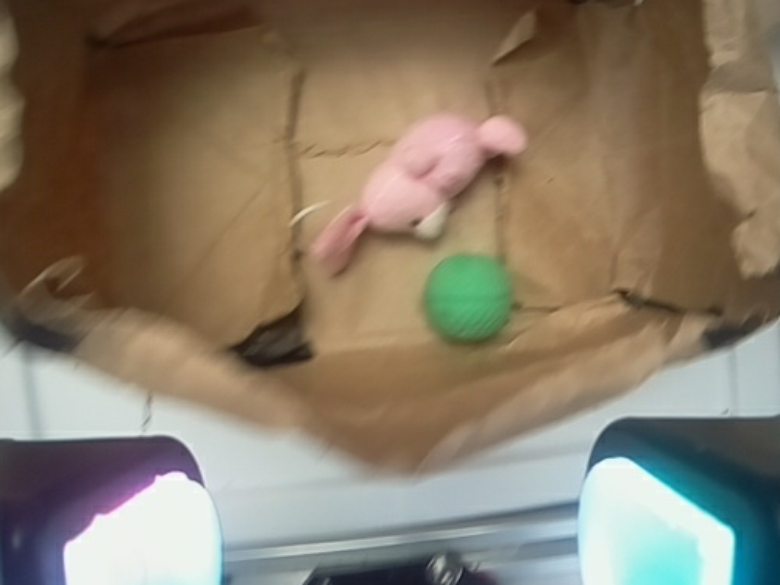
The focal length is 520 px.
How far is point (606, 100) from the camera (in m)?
0.253
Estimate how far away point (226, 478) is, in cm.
25.0
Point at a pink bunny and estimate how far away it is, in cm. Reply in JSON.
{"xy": [442, 152], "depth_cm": 22.1}
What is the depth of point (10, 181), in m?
0.148
